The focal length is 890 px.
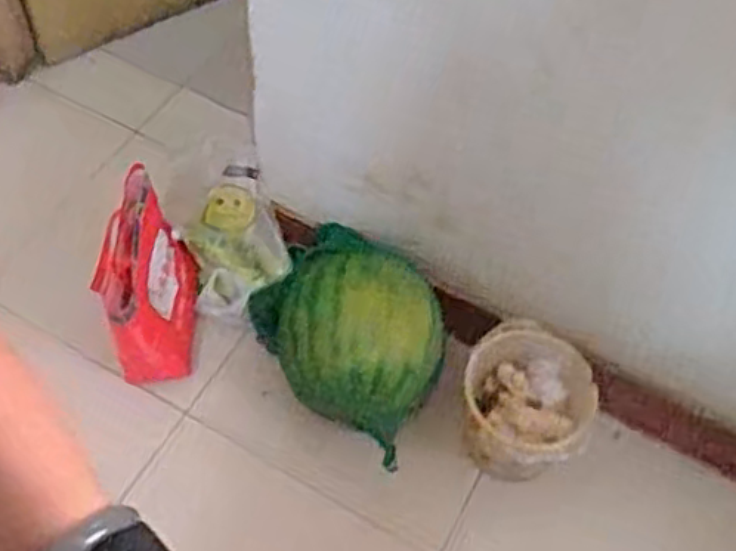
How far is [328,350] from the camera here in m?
1.402

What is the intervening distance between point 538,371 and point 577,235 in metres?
0.217

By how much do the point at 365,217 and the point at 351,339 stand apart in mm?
236

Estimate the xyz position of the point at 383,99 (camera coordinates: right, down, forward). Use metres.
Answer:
(0.023, -0.268, 1.334)

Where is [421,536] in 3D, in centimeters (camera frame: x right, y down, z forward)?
(8.3, 40.6, 141.7)

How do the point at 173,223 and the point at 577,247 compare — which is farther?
the point at 173,223

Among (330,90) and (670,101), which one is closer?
(670,101)

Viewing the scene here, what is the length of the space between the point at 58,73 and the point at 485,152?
112.2 centimetres

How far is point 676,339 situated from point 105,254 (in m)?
0.903

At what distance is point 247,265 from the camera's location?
157.0cm

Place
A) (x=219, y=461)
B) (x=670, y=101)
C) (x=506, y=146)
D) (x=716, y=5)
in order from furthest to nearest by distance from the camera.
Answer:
1. (x=219, y=461)
2. (x=506, y=146)
3. (x=670, y=101)
4. (x=716, y=5)

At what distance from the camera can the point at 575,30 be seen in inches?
43.19

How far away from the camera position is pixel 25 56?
1.884m

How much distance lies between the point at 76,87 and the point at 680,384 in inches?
54.52

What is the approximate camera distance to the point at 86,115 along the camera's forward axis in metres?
1.872

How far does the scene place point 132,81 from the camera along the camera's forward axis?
197.1 centimetres

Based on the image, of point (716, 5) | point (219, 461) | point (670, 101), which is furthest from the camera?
point (219, 461)

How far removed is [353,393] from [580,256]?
1.355 ft

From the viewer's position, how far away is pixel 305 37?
51.85 inches

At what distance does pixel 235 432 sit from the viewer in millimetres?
1496

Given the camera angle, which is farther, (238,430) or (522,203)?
(238,430)

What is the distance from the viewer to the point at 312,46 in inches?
51.94

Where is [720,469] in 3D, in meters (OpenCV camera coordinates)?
(0.563, 0.308, 1.461)
